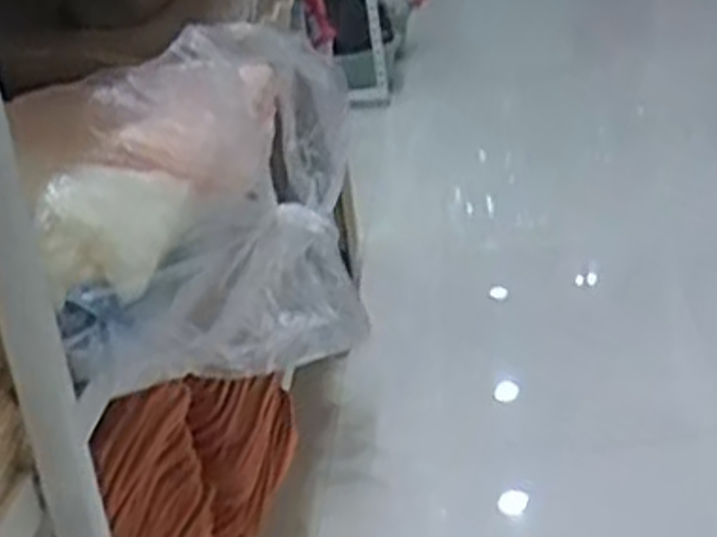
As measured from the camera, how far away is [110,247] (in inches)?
24.77

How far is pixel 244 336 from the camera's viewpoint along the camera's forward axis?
666 mm

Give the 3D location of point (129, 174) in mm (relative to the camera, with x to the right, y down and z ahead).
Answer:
(-130, -54, 676)

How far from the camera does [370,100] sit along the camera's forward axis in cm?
253.8

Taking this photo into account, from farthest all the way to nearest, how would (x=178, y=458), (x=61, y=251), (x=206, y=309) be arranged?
1. (x=178, y=458)
2. (x=206, y=309)
3. (x=61, y=251)

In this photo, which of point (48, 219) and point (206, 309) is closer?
point (48, 219)

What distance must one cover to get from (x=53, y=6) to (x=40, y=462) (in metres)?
0.62

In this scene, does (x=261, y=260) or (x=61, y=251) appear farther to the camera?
(x=261, y=260)

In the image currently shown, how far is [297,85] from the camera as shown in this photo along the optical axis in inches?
31.50

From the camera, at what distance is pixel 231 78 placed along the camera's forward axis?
2.429 feet

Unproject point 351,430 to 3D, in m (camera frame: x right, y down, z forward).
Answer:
(-0.007, 0.190, 1.385)

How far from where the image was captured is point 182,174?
27.83 inches

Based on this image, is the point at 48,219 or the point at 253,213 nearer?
the point at 48,219

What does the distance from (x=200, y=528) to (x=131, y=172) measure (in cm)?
28.0

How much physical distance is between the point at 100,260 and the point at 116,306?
0.03 meters

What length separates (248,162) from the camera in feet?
2.41

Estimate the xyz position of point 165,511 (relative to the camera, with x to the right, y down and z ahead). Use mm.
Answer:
(-123, 155, 765)

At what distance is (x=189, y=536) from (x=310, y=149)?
27.3cm

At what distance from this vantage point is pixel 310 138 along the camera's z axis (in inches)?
31.33

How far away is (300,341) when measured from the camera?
2.252ft

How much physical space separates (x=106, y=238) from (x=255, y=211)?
4.72 inches

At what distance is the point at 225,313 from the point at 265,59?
0.649ft

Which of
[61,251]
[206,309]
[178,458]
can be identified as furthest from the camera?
[178,458]
